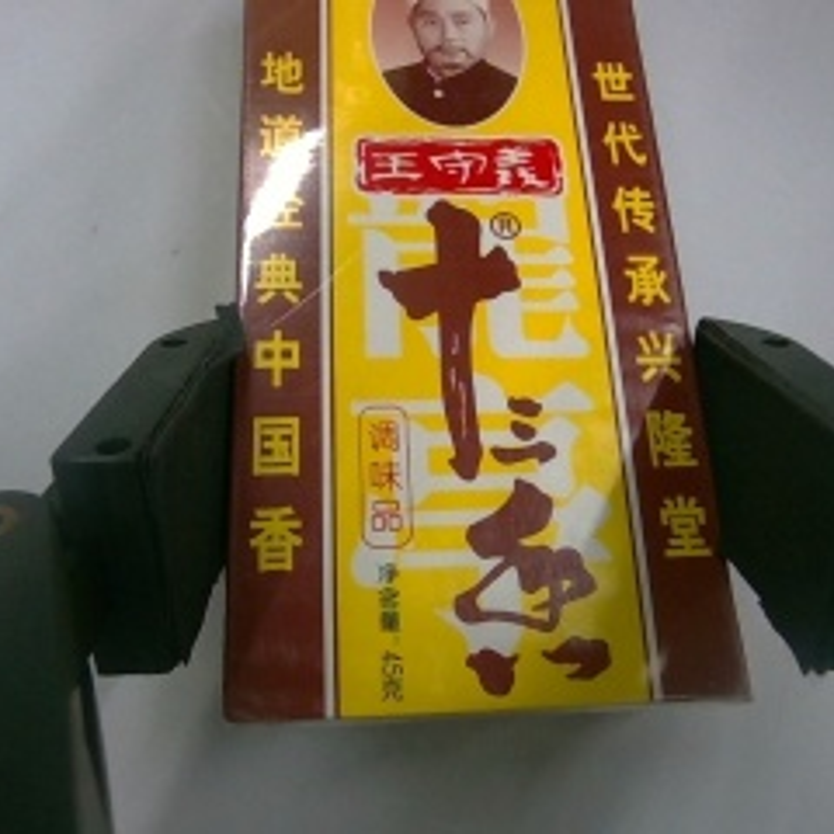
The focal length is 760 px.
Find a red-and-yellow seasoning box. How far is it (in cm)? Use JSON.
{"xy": [474, 564], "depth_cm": 8.0}
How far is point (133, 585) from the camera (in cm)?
6.7
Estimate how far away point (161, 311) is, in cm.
11.9
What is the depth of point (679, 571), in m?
0.08
